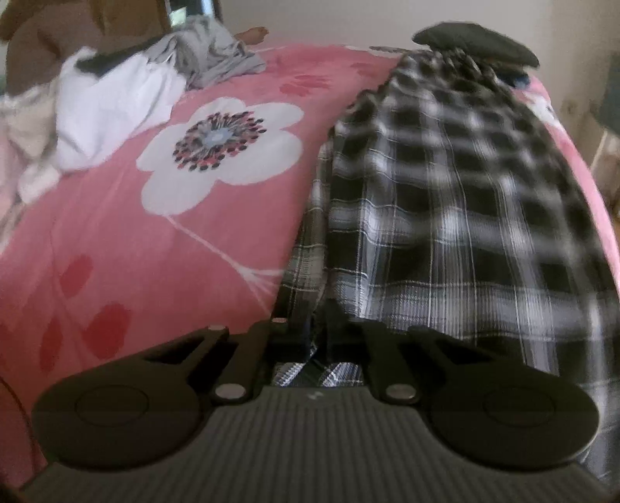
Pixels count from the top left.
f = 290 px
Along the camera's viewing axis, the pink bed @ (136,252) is 22cm out.
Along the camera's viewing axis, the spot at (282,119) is 35cm out.
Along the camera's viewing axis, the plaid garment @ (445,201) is 20cm out.
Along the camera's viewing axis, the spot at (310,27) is 137cm out.
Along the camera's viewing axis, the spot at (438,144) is 25cm out.
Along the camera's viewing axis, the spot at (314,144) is 29cm out.
